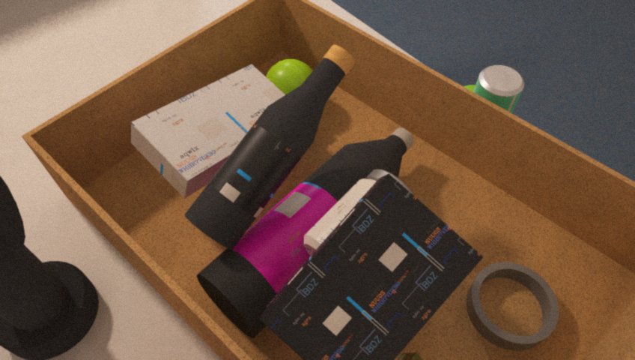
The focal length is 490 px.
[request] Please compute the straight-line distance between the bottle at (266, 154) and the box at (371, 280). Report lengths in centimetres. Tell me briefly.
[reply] Best guess: 16.5 cm.
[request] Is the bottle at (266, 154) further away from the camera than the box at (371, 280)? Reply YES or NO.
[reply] YES
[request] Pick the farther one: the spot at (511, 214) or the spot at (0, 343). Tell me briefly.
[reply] The spot at (511, 214), by depth.
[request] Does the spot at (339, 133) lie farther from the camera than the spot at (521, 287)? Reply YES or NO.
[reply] YES
